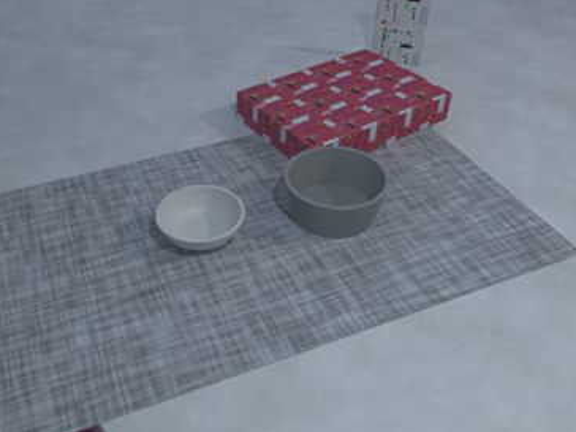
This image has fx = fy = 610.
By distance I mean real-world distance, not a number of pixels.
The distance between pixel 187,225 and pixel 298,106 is 7.9 in.
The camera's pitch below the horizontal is 40 degrees.
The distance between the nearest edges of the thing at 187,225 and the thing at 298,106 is 3.9 in.
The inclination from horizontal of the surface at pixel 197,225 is 2 degrees.
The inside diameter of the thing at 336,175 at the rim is 3.5 in.
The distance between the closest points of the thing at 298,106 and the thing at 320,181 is 0.4 in.
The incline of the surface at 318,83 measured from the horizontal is 0 degrees.
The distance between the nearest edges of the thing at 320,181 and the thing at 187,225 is 1.7 in.
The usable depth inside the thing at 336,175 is 1.5 in.
